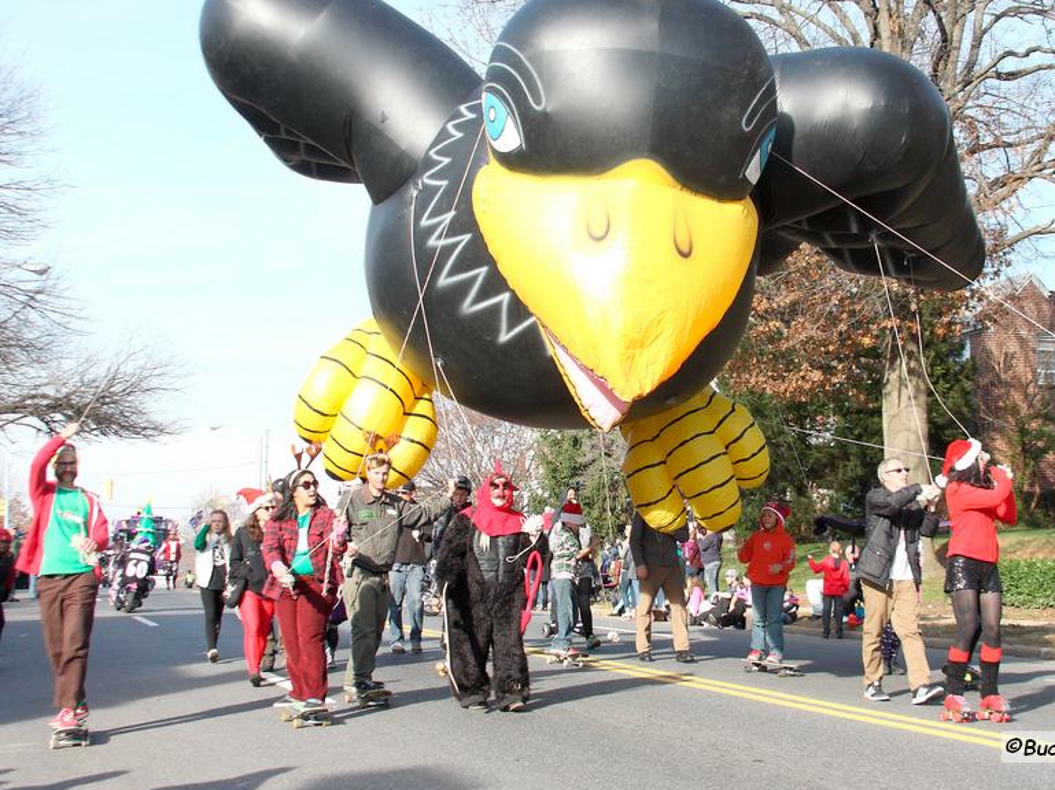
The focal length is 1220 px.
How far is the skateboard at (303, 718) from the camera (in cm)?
803.1
